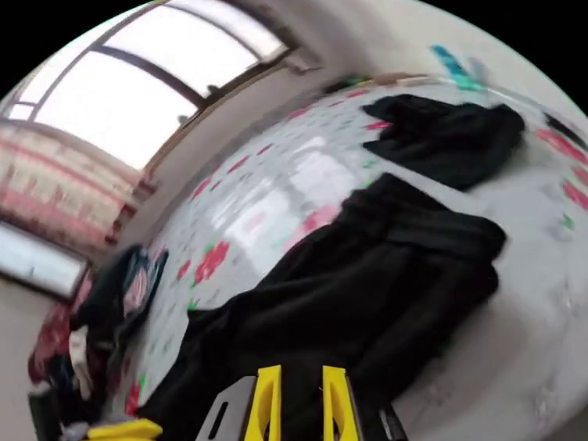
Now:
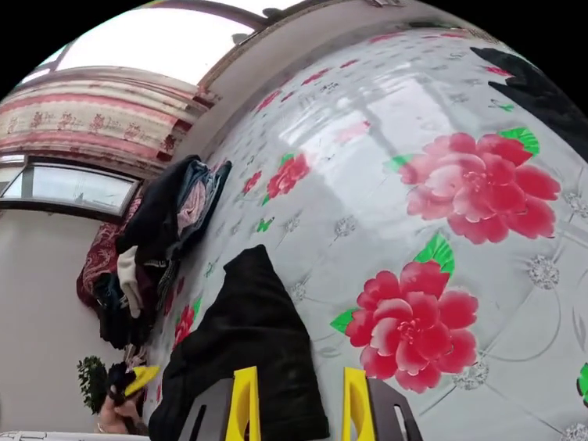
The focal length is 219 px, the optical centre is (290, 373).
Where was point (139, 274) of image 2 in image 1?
[89, 355]
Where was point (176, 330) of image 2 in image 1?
[125, 406]
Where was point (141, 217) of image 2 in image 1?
[93, 301]
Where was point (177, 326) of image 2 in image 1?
[126, 402]
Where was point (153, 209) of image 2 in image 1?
[103, 294]
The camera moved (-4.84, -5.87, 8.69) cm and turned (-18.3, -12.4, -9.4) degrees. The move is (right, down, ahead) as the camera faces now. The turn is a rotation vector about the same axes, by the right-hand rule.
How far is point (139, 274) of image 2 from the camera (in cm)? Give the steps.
In image 1: (89, 355)
Lens distortion: too large to triangulate
Estimated depth ≈ 77.9 cm
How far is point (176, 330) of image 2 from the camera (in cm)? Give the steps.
In image 1: (125, 406)
Lens distortion: too large to triangulate
Estimated depth ≈ 72.6 cm
